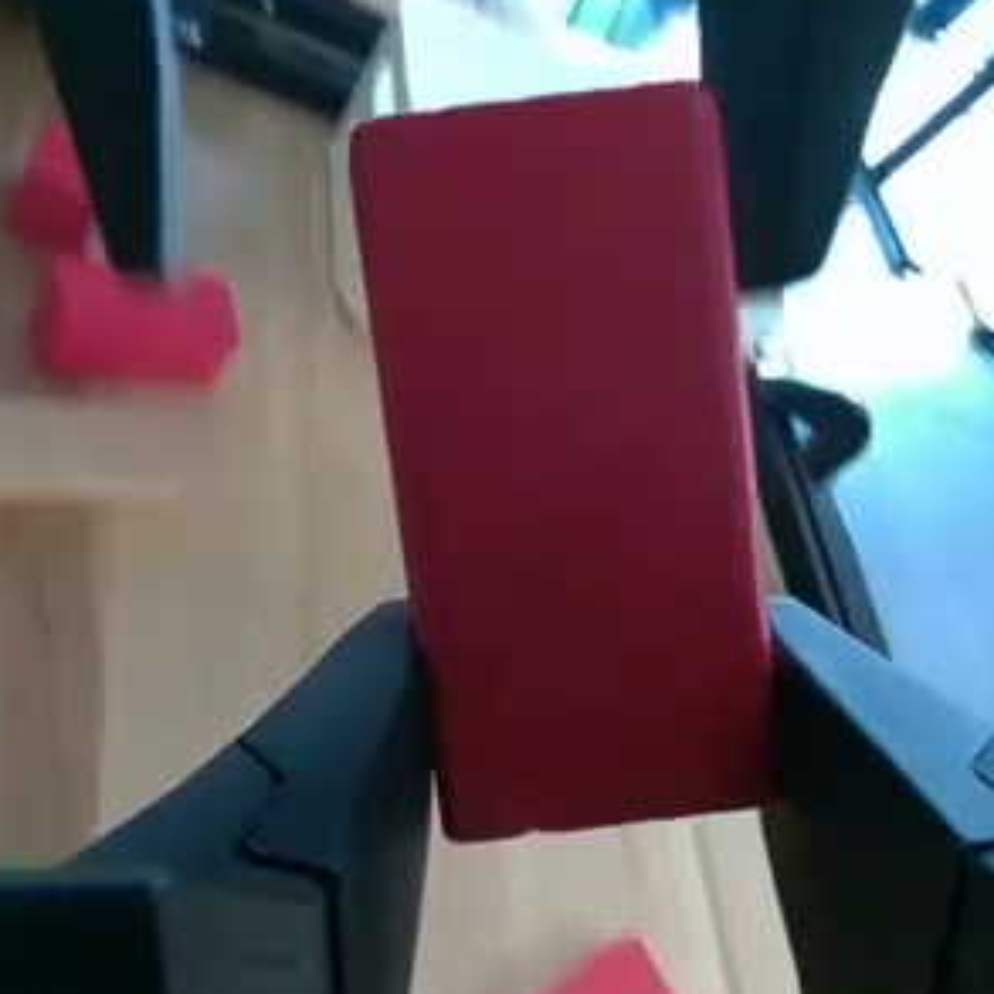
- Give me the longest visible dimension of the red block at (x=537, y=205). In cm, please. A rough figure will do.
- 6 centimeters.
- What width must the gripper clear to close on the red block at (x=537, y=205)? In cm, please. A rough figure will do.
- 3 centimeters.
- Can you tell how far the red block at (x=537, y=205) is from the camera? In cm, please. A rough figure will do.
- 9 centimeters.
